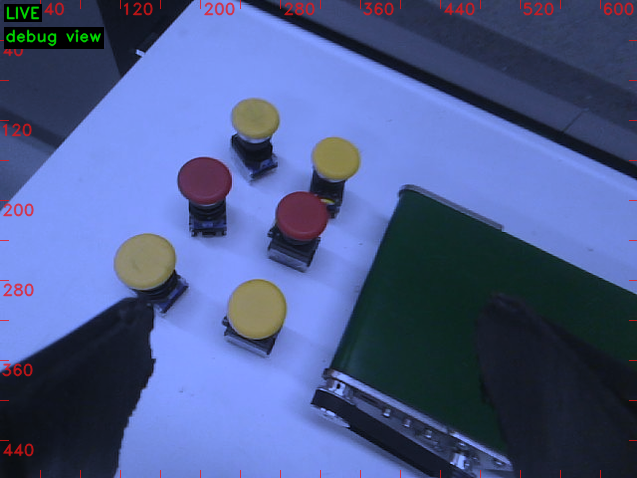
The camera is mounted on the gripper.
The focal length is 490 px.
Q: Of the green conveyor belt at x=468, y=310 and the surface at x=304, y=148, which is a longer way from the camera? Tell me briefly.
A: The surface at x=304, y=148, I'd say.
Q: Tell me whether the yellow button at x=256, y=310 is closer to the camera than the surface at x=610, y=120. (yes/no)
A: yes
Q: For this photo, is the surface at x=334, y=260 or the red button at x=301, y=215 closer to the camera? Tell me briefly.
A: The red button at x=301, y=215 is closest.
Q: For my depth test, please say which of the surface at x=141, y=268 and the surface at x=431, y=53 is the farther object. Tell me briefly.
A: Probably the surface at x=431, y=53.
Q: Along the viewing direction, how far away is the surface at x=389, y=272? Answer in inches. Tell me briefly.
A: 13.6 in or so.
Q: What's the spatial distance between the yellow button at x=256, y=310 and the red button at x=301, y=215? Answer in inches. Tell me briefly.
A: The distance is about 3.0 in.
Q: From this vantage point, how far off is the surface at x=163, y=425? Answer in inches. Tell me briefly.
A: Approximately 13.5 in.
